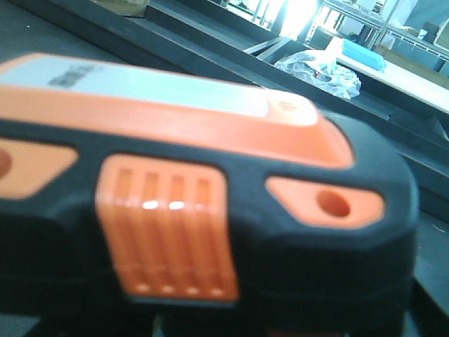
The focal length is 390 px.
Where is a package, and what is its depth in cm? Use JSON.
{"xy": [315, 67], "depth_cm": 140.0}
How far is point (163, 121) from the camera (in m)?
0.072
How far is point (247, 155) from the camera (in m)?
0.067
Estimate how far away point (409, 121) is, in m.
1.547
